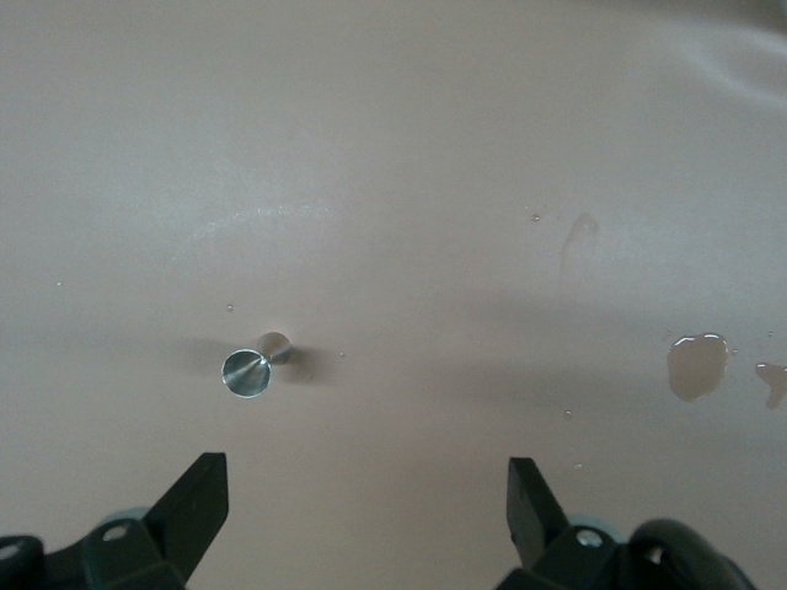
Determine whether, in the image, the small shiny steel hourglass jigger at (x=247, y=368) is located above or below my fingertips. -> above
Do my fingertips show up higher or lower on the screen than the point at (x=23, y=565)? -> higher
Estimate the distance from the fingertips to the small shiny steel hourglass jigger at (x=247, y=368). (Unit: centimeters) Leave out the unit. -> 33.4
